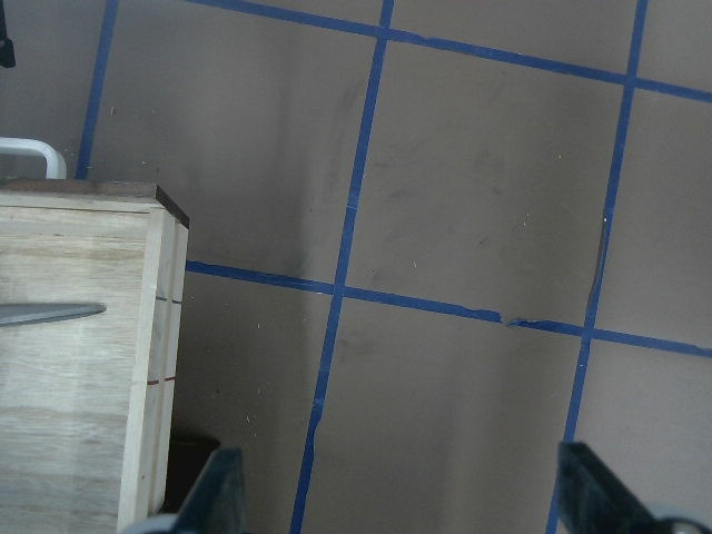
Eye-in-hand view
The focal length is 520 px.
Q1. Which of these is closer to the viewer: the spot at [116, 196] or the spot at [634, 478]?
A1. the spot at [116, 196]

Q2. I'd like the distance from the camera to the spot at [652, 452].
A2. roughly 49.2 cm

Q3. Please tell me whether the spot at [27, 426] or the spot at [617, 463] is farther from the camera.
A3. the spot at [617, 463]

Q4. the depth at the spot at [111, 315]?
A4. roughly 35.8 cm

